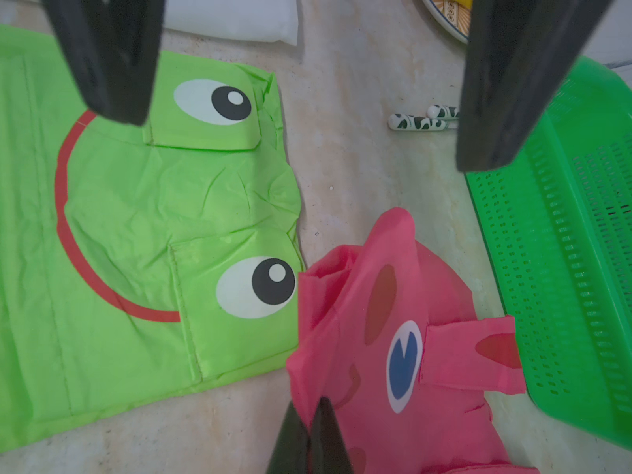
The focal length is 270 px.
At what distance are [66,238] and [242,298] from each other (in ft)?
0.337

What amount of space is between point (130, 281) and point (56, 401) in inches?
2.48

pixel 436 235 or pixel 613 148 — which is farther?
pixel 613 148

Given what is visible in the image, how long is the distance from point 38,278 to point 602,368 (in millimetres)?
378

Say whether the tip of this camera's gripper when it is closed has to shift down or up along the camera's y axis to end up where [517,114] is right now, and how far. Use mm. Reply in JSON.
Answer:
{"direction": "up", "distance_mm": 83}

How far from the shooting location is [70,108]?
0.169m

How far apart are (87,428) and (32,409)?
0.085 feet

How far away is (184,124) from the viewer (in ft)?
0.592

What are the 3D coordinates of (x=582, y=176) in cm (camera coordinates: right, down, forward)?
(36.0, -7.5, 37.2)

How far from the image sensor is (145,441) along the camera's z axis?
140mm

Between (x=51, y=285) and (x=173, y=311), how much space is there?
0.209ft

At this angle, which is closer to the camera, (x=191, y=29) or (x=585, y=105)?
(x=191, y=29)

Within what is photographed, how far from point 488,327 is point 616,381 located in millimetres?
88

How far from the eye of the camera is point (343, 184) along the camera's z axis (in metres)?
0.244

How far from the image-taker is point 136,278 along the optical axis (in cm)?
15.7

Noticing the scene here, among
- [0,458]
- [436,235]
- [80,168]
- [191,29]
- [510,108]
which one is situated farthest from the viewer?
[436,235]

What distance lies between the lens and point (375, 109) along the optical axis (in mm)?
290

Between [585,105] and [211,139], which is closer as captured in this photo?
[211,139]

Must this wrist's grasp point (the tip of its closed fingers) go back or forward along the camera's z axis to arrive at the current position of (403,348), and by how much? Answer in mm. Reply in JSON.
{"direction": "forward", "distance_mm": 53}

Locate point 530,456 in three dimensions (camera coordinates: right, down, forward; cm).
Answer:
(20.0, 19.1, 24.2)

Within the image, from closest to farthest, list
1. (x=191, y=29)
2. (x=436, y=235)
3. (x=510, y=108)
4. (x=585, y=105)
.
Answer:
(x=510, y=108) < (x=191, y=29) < (x=436, y=235) < (x=585, y=105)

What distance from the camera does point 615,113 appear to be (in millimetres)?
334

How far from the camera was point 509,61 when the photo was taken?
0.214ft

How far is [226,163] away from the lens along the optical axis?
187 millimetres

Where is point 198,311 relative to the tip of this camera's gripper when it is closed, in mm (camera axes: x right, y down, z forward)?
(-70, -13, 67)

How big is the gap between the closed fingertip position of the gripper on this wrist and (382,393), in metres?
0.055

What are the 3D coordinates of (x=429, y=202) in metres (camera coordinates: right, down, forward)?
(0.118, -0.032, 0.281)
